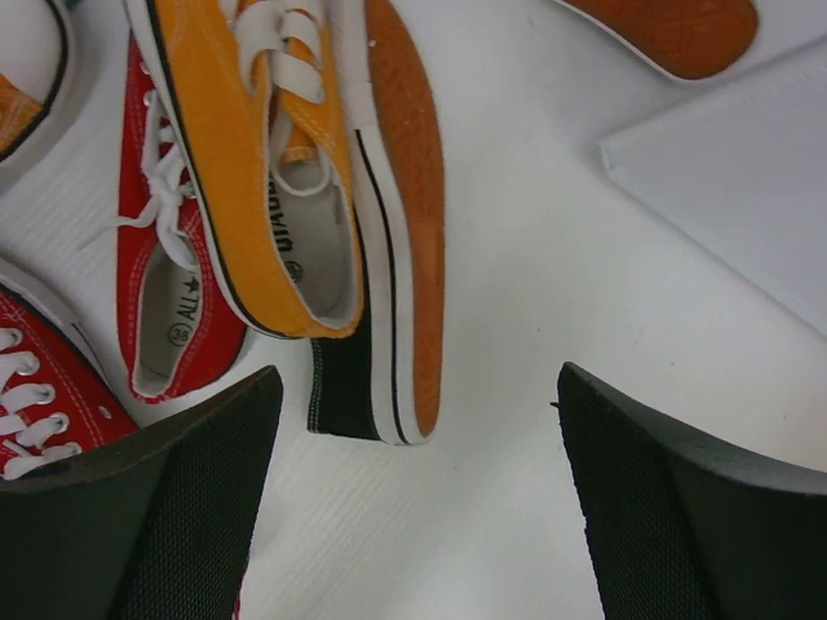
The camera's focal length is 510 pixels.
Query: If I stand where the camera is, which way do I move my hand to go from the orange shoe at 242,70 to the orange-brown outsole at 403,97, right or left?
Result: right
Query: Turn the picture a quarter turn clockwise: would the red shoe at 190,335 be above or below the orange-brown outsole?
Result: above
Query: Ranked by vertical place in the image, with rank 1 nearest the top edge, which of the red shoe at 190,335 or the orange-brown outsole has the lower-numbered rank?
Result: the orange-brown outsole
Query: The orange shoe at 242,70 would fall on which page of a book spread, left or right, if the image is printed as-is?
Result: left
